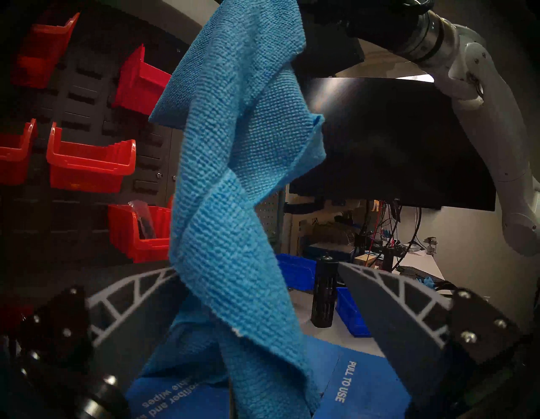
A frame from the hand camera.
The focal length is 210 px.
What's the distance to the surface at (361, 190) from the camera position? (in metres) 0.562 metres
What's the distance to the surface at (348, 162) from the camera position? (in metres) 0.567 metres
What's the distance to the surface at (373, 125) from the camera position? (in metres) 0.544 metres
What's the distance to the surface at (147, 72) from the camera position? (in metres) 0.262 metres
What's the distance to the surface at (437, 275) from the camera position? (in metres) 1.069 metres
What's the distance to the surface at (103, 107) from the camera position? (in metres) 0.318 metres
